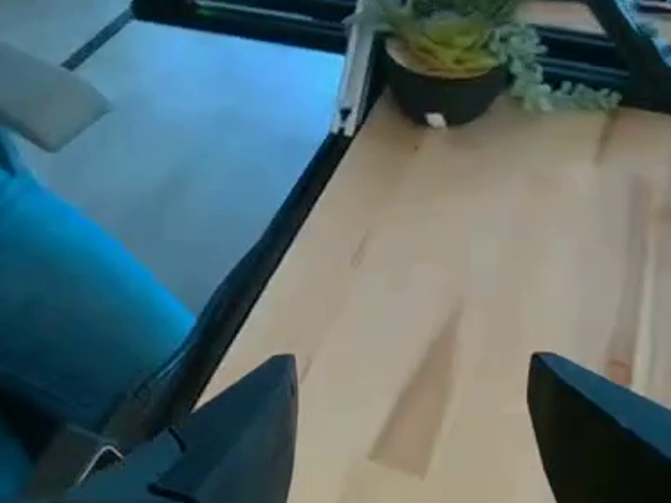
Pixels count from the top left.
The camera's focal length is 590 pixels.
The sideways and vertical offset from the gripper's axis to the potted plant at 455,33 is 5.2 cm right and 7.1 cm up.
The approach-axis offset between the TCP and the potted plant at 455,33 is 35.5 cm.
